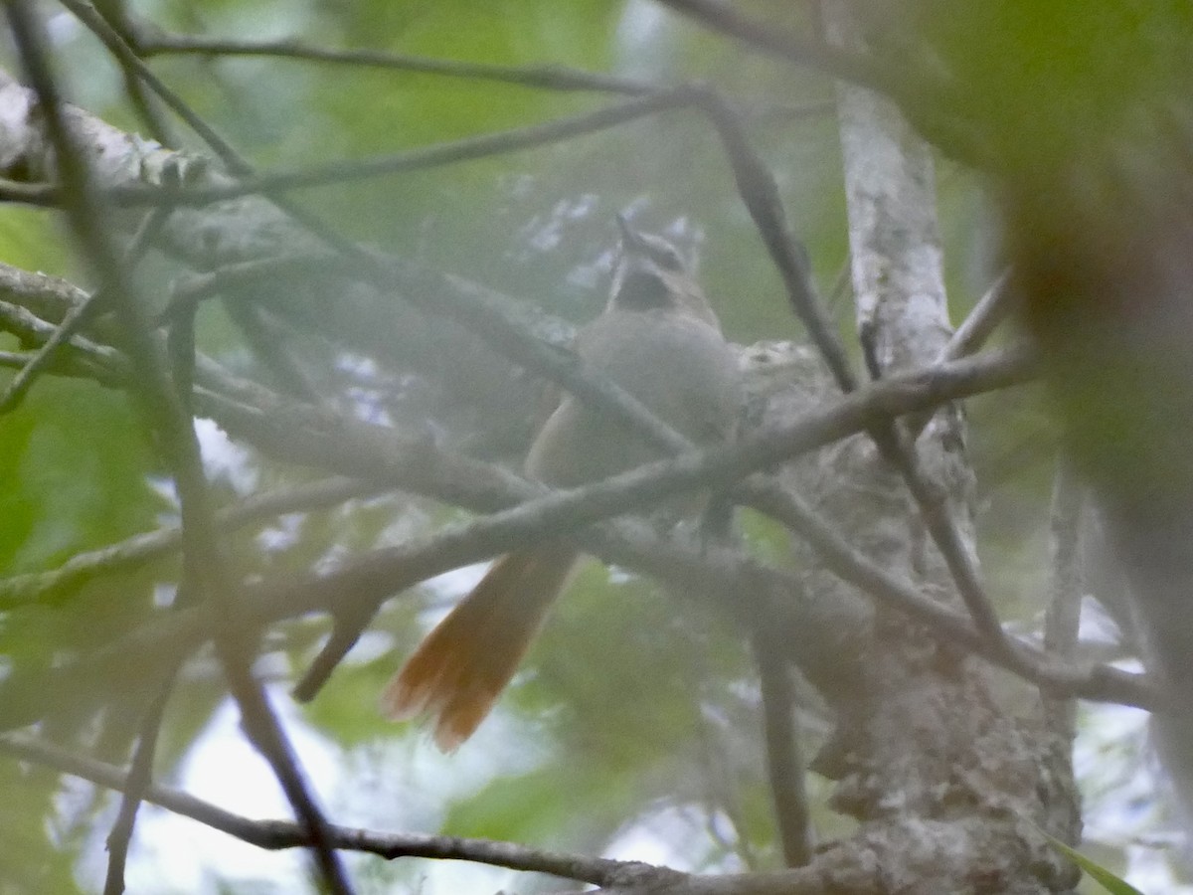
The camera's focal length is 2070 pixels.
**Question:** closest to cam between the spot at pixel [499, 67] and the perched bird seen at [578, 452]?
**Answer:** spot at pixel [499, 67]

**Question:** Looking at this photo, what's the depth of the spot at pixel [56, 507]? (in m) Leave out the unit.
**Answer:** 0.351

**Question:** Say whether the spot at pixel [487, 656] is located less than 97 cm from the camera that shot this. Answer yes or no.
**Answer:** yes

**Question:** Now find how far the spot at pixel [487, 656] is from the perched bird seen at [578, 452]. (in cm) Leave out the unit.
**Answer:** 5.7

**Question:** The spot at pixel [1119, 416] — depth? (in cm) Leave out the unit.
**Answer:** 27.1

